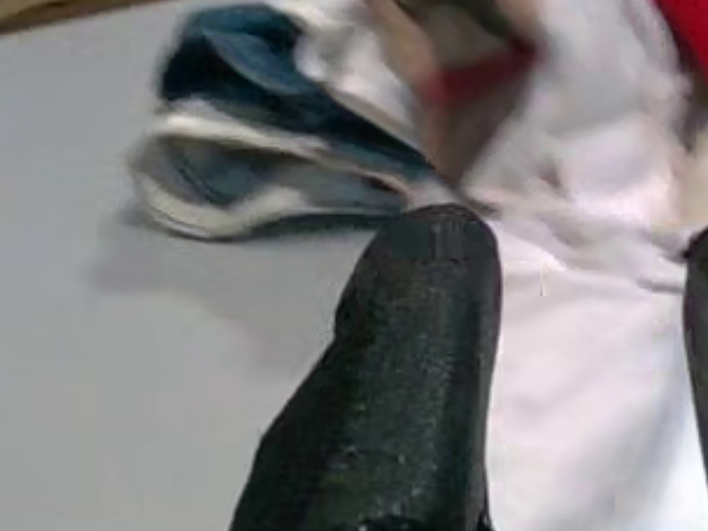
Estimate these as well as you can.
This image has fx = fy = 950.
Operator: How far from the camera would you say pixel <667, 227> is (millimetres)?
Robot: 368
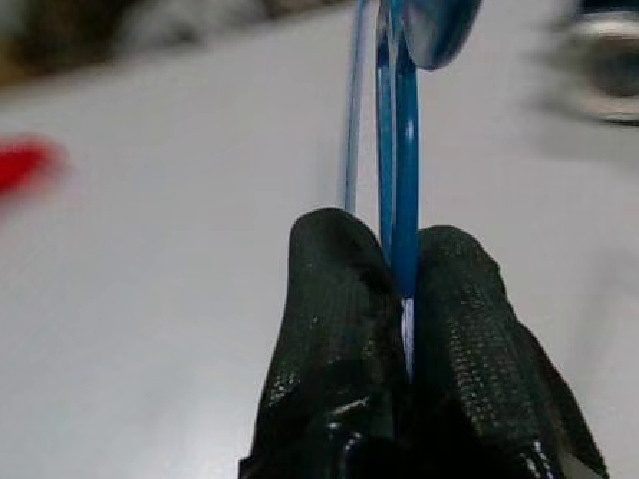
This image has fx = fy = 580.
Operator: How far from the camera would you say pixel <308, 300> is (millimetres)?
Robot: 70
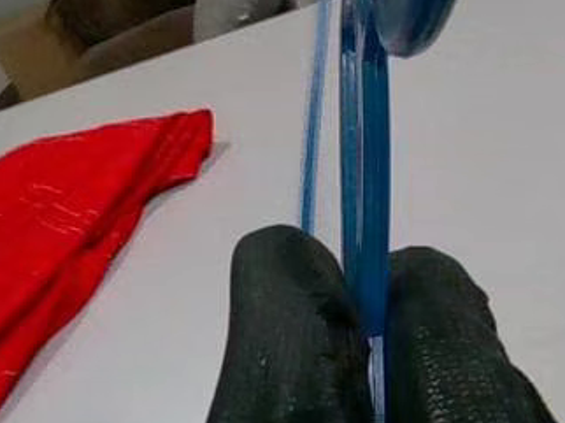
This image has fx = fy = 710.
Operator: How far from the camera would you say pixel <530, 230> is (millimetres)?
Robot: 288
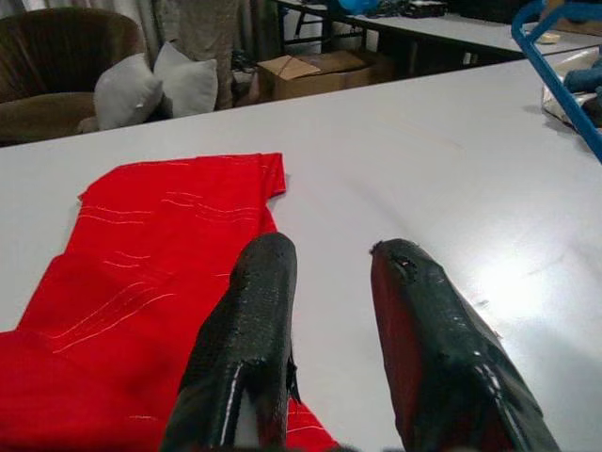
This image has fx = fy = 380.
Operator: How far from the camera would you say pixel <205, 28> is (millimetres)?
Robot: 1212
